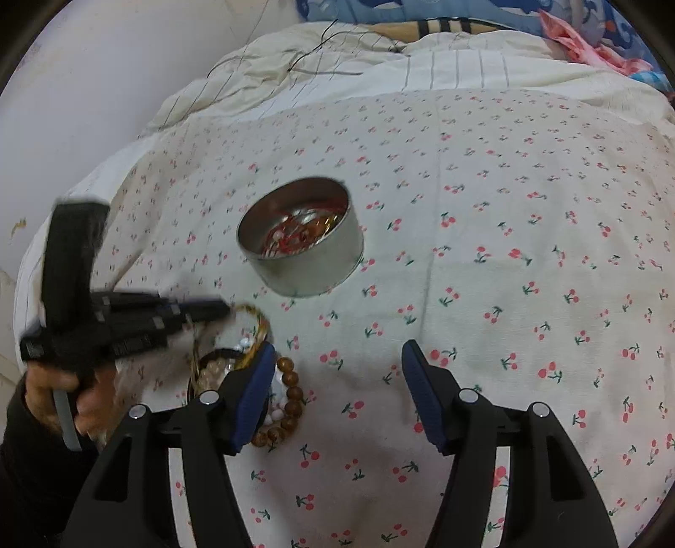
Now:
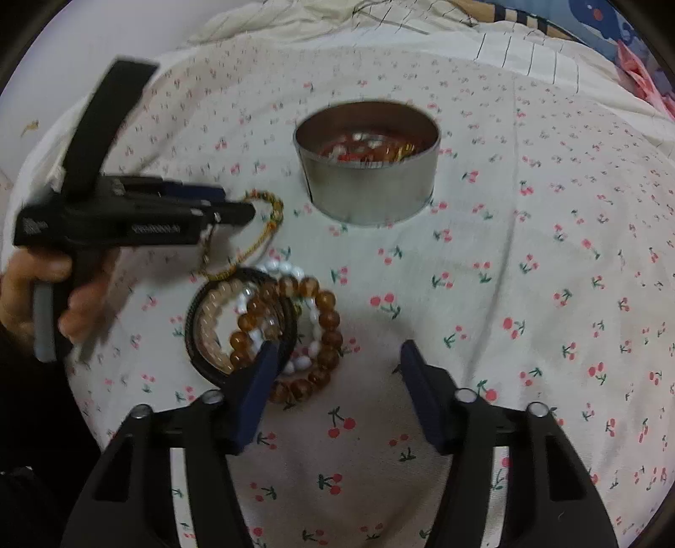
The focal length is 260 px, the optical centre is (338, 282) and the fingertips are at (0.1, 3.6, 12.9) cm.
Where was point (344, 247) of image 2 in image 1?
[293, 319]
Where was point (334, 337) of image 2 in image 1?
[295, 392]
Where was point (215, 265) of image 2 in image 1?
[203, 347]
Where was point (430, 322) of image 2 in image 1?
[369, 366]
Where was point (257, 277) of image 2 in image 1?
[235, 354]
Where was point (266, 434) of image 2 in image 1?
[258, 471]
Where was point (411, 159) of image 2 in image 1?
[331, 233]
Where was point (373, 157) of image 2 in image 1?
[308, 232]
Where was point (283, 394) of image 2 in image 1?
[262, 439]
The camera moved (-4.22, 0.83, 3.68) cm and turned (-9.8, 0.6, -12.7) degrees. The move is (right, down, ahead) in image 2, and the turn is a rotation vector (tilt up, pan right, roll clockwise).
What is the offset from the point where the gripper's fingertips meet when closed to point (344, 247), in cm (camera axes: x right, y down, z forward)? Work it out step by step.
Match in image 1: (293, 319)
Lens distortion: small
Without the rotation = (293, 319) rotated by (9.8, -0.6, 12.7) degrees = (288, 264)
Shift in x = 288 - 344 = -56 px
Pixels from centre = 288 - 338 = -50 px
Depth = (focal length * move right - pixels from centre * move ahead) / shift = (260 * (-4.22) - (-50) * 3.68) / (-56) = (-1097.2 - (-184)) / (-56) = -913.2 / (-56) = 16.3 cm
Right of the camera = (x - centre x) * depth / focal length = (344 - 338) * 16.3 / 260 = 0.4 cm
Down from the camera = (y - centre y) * depth / focal length = (247 - 282) * 16.3 / 260 = -2.2 cm
From the fingertips = (right, down, depth) - fingertips = (0.4, -2.2, 16.3) - (0.1, 3.6, 12.9) = (0.3, -5.8, 3.4) cm
Would closing now pinch that exact spot? no
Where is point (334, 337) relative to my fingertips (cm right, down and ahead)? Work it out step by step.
Match in image 1: (295, 392)
Lens distortion: too large to triangulate
Depth: about 13.9 cm
Right of the camera = (x - centre x) * depth / focal length = (334 - 338) * 13.9 / 260 = -0.2 cm
Down from the camera = (y - centre y) * depth / focal length = (337 - 282) * 13.9 / 260 = 2.9 cm
From the fingertips = (right, down, depth) - fingertips = (-0.2, 2.9, 13.9) - (0.1, 3.6, 12.9) = (-0.3, -0.7, 1.0) cm
Would closing now pinch that exact spot? maybe
